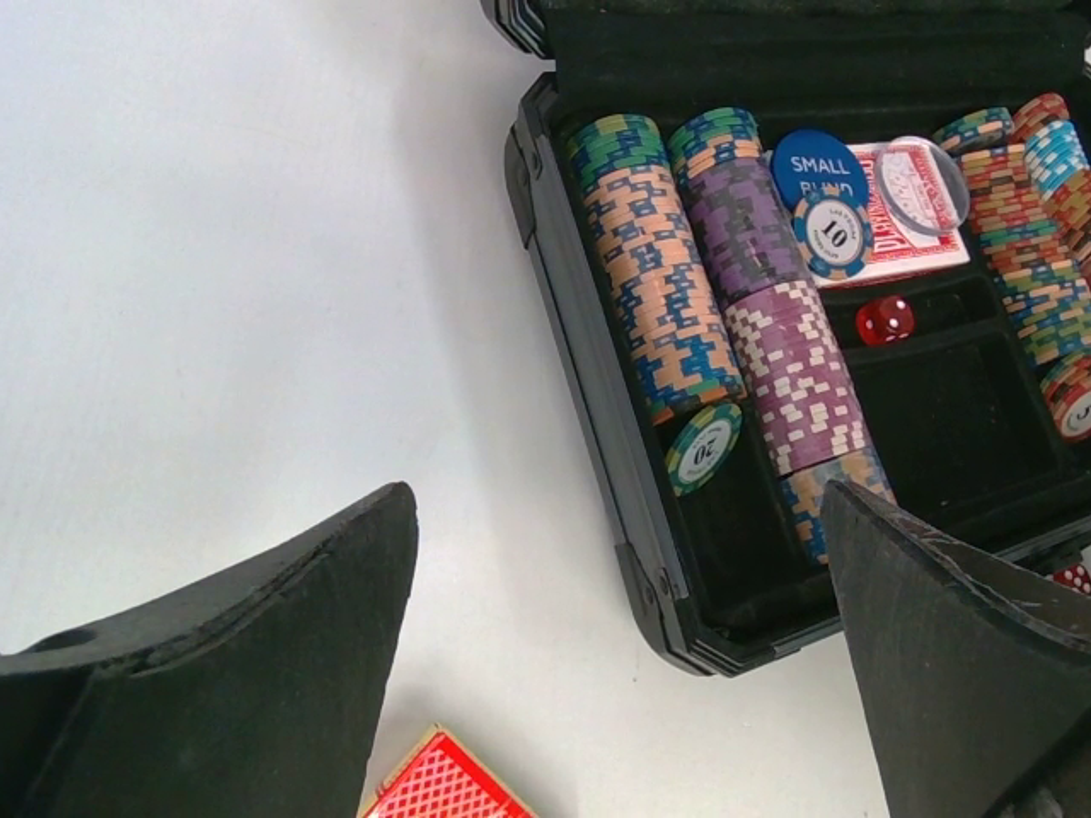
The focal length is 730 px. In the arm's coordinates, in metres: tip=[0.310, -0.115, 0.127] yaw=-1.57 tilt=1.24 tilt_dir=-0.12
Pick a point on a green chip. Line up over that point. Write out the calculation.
Green chip: pixel (706, 442)
Spot straight below the gripper: (508, 568)
Gap right in the image ~ 0.064 m
Gap up in the image ~ 0.044 m
Image right, in the arm's axes = (cos(yaw), sin(yaw)) = (cos(-1.57), sin(-1.57)) = (0.001, -1.000)
Image up, in the arm's axes = (-sin(yaw), cos(yaw)) = (1.000, 0.001)
Move = gap right * image right + gap up * image up = 0.064 * (0.001, -1.000) + 0.044 * (1.000, 0.001) = (0.044, -0.064) m
Target = tip + move = (0.310, -0.115) + (0.044, -0.064) = (0.354, -0.179) m
Distance to move = sqrt(0.044**2 + (-0.064)**2) = 0.078 m
Lined up already (within 0.02 m)? 0.078 >= 0.02, so no
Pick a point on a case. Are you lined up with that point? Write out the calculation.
Case: pixel (866, 69)
Spot straight below the gripper: (508, 568)
Gap right in the image ~ 0.133 m
Gap up in the image ~ 0.211 m
Image right, in the arm's axes = (cos(yaw), sin(yaw)) = (cos(-1.57), sin(-1.57)) = (0.001, -1.000)
Image up, in the arm's axes = (-sin(yaw), cos(yaw)) = (1.000, 0.001)
Move = gap right * image right + gap up * image up = 0.133 * (0.001, -1.000) + 0.211 * (1.000, 0.001) = (0.211, -0.133) m
Target = tip + move = (0.310, -0.115) + (0.211, -0.133) = (0.521, -0.248) m
Distance to move = sqrt(0.211**2 + (-0.133)**2) = 0.249 m
Lined up (within 0.02 m)? 0.249 >= 0.02, so no
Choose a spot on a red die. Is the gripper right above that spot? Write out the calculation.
Red die: pixel (882, 319)
Spot straight below the gripper: (508, 568)
Gap right in the image ~ 0.152 m
Gap up in the image ~ 0.109 m
Image right, in the arm's axes = (cos(yaw), sin(yaw)) = (cos(-1.57), sin(-1.57)) = (0.001, -1.000)
Image up, in the arm's axes = (-sin(yaw), cos(yaw)) = (1.000, 0.001)
Move = gap right * image right + gap up * image up = 0.152 * (0.001, -1.000) + 0.109 * (1.000, 0.001) = (0.109, -0.152) m
Target = tip + move = (0.310, -0.115) + (0.109, -0.152) = (0.419, -0.267) m
Distance to move = sqrt(0.109**2 + (-0.152)**2) = 0.187 m
Lined up (within 0.02 m)? 0.187 >= 0.02, so no
